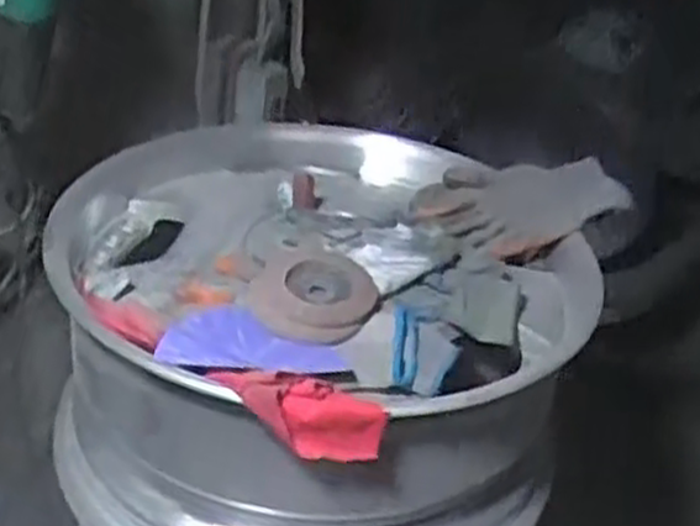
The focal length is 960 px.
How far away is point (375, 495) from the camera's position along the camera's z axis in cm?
74.1

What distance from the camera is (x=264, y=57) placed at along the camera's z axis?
3.859 ft

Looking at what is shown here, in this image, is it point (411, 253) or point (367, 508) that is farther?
point (411, 253)

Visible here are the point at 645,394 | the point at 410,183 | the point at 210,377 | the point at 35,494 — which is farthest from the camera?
the point at 645,394

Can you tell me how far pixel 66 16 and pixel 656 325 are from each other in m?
1.13

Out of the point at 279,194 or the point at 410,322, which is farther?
the point at 279,194

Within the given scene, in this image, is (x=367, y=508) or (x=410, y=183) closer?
(x=367, y=508)

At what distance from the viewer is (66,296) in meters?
0.77

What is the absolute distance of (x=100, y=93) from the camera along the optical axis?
1.22 meters

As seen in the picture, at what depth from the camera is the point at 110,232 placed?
94.4cm

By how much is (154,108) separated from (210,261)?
0.47m

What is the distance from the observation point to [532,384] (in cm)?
73.9

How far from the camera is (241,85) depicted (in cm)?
113.3

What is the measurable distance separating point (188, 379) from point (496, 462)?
0.887 feet

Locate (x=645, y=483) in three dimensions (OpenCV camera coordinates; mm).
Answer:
(551, 412, 1792)

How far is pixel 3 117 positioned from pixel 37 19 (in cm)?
12.4

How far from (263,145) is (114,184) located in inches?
6.27

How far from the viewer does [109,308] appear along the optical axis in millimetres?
751

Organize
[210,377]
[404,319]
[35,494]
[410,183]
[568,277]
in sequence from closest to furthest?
1. [210,377]
2. [404,319]
3. [568,277]
4. [410,183]
5. [35,494]

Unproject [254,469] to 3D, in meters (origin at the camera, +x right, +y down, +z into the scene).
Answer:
(-0.072, 0.157, 0.729)

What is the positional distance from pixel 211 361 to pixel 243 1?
555 mm

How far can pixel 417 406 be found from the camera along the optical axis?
69.2 centimetres

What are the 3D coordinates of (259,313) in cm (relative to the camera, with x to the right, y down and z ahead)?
(-7.1, 3.9, 75.4)
